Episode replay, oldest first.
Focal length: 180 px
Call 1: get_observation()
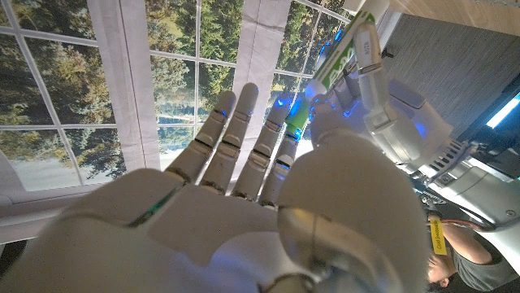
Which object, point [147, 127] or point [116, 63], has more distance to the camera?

Point [147, 127].

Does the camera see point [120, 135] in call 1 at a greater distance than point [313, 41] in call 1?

No.

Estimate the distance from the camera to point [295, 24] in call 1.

582 mm.

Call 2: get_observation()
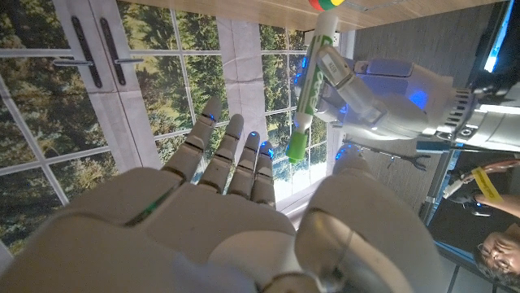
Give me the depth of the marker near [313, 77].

165 mm.

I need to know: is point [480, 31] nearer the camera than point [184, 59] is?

No.

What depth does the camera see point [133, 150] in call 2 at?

476 mm.

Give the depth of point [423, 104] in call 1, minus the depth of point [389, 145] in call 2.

-1496 mm.

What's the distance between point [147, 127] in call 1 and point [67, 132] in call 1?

176 mm.

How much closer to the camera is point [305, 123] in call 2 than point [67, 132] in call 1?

299 mm.

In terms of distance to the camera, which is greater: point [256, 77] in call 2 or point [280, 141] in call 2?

Point [280, 141] in call 2.

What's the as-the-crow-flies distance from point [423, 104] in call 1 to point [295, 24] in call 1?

505 mm.

